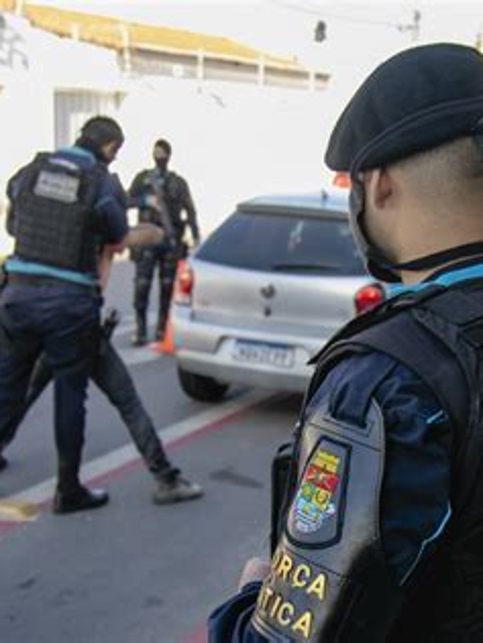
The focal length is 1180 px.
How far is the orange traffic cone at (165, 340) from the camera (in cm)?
1028.9
